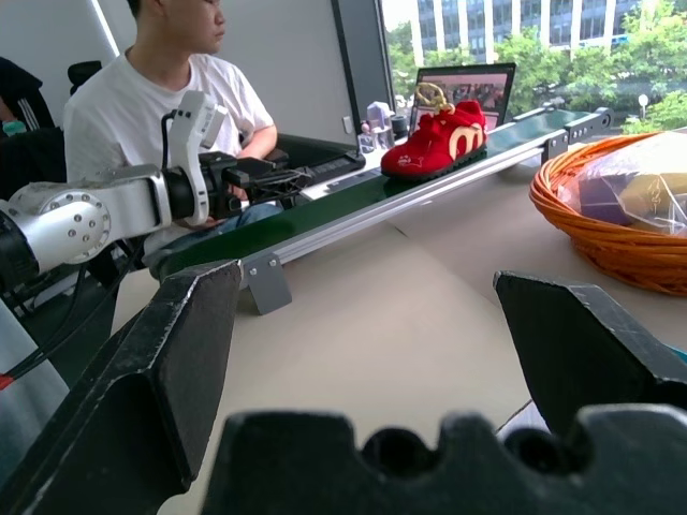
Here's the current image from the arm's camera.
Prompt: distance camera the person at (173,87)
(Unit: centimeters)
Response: approximately 91.2 centimeters

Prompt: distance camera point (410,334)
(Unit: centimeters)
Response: approximately 39.1 centimeters

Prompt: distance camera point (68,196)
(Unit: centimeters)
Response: approximately 32.3 centimeters

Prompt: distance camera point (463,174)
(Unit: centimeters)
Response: approximately 56.4 centimeters

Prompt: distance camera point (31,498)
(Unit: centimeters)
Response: approximately 4.9 centimeters

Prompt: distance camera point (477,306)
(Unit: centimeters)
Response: approximately 39.8 centimeters

